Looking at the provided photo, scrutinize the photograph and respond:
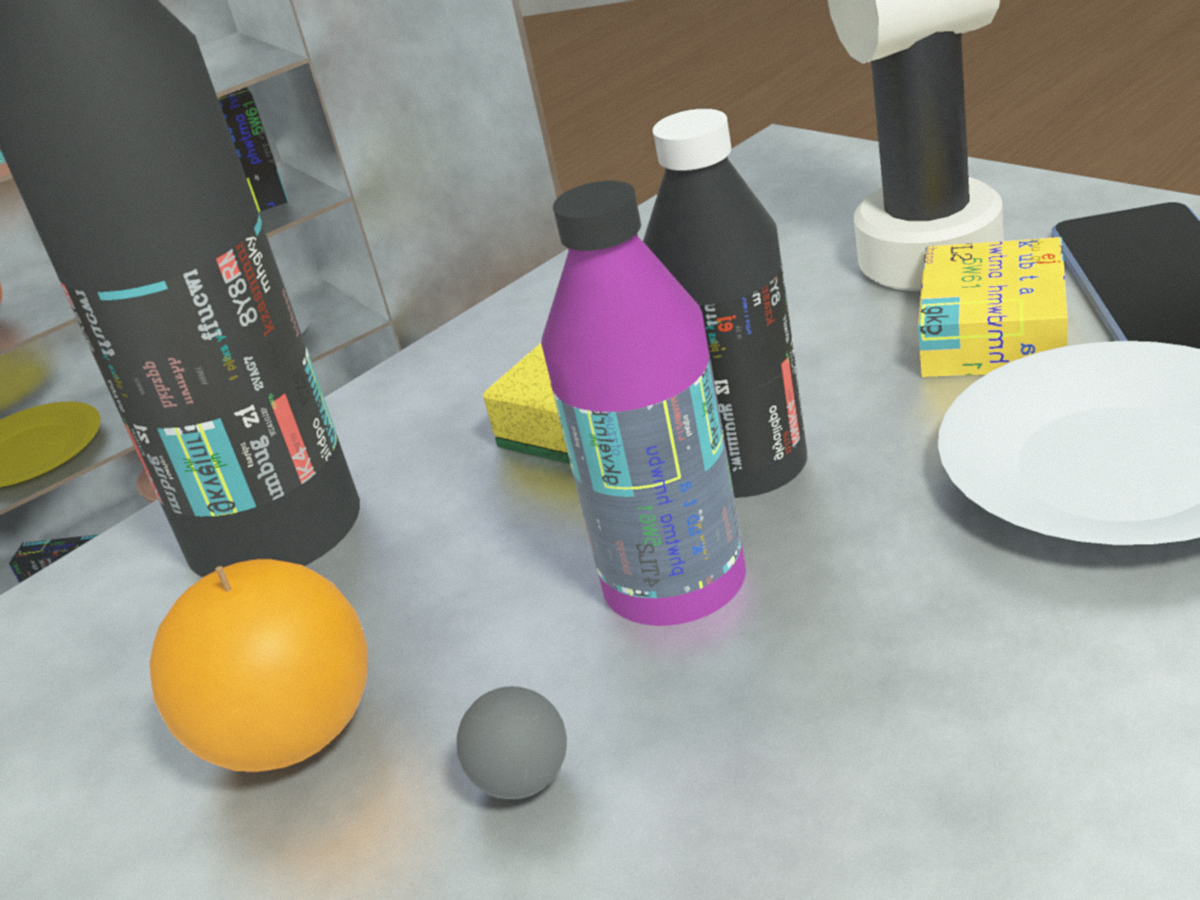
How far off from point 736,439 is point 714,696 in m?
0.129

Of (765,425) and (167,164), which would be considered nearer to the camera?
(167,164)

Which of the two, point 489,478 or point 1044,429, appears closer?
point 1044,429

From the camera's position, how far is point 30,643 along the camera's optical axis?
2.143 feet

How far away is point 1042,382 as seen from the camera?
25.46 inches

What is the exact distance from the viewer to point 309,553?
0.660m

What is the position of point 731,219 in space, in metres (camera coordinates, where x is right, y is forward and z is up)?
(0.053, 0.575, 0.093)

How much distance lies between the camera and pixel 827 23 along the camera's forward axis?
3.313 meters

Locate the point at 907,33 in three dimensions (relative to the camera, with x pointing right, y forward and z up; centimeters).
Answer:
(14.9, 68.7, 20.2)

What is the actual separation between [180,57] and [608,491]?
0.237 metres

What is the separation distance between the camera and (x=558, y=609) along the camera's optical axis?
0.600 meters

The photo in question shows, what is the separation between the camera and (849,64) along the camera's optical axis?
10.064ft

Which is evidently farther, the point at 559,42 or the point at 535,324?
the point at 559,42

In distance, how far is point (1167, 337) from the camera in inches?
26.21

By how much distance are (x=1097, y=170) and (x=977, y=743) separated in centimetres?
214.2

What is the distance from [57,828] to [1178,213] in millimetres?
624

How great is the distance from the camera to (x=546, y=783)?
1.653 feet
